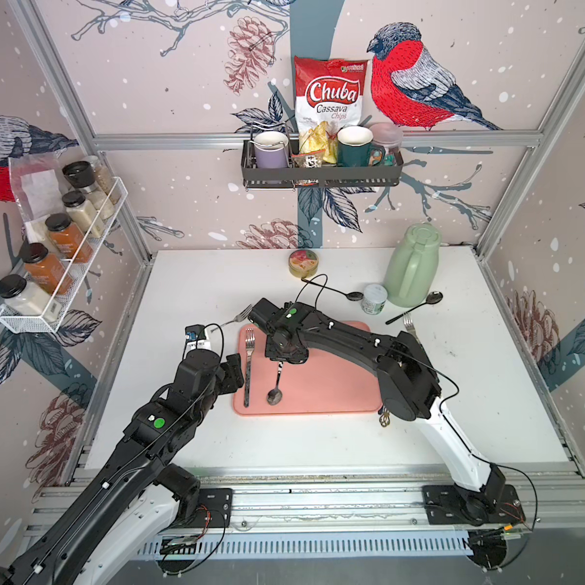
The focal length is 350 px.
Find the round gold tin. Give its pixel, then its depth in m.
(302, 264), 1.158 m
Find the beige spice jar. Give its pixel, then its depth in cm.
(82, 214), 77.4 cm
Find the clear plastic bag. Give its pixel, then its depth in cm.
(39, 199), 72.0 cm
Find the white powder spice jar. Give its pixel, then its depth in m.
(22, 298), 0.612 m
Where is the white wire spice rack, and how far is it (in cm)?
(37, 308), 63.4 cm
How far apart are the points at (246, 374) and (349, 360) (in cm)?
38.6
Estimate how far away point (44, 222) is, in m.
0.710
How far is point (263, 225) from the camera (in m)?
1.211
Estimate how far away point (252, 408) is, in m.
0.888
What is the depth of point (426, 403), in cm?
60.1
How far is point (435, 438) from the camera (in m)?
0.622
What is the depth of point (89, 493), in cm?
45.9
